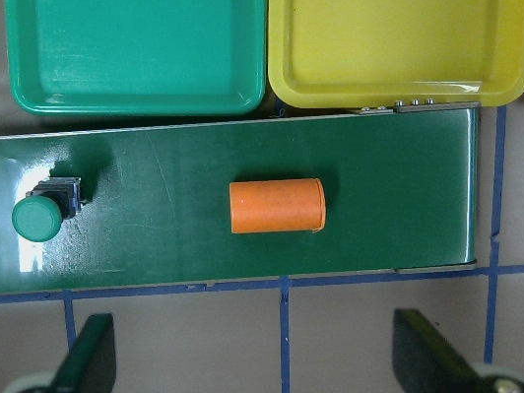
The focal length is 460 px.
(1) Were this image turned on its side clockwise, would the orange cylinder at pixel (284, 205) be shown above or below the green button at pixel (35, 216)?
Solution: below
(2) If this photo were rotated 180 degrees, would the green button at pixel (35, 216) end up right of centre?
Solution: yes
